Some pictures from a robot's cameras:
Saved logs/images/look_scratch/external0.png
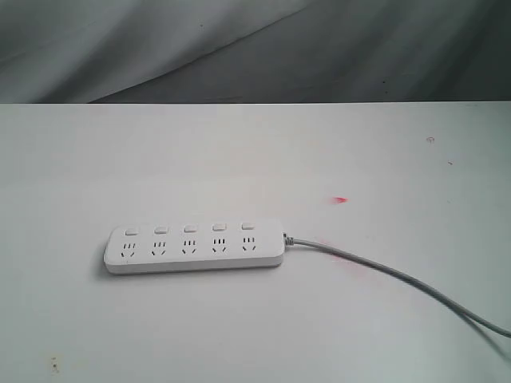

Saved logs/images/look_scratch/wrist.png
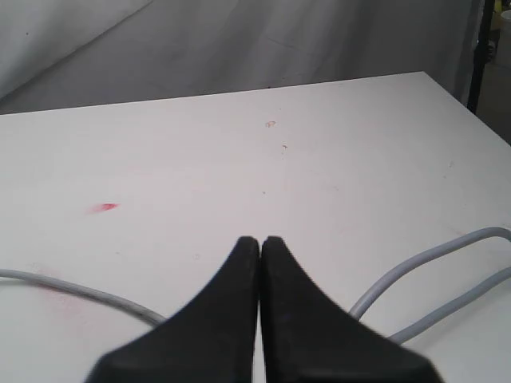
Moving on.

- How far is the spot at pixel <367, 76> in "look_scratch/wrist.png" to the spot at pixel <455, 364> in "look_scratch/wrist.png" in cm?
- About 80.0 cm.
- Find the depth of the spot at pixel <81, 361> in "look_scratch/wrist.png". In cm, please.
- About 29.1 cm.
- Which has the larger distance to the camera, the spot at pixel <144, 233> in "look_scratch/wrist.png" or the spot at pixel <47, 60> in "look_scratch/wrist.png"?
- The spot at pixel <47, 60> in "look_scratch/wrist.png".
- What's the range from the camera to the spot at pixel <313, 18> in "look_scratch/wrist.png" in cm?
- About 88.6 cm.
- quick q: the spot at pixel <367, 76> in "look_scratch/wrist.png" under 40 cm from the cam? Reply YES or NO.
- NO.
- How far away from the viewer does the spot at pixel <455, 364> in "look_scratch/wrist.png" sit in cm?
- About 26.8 cm.
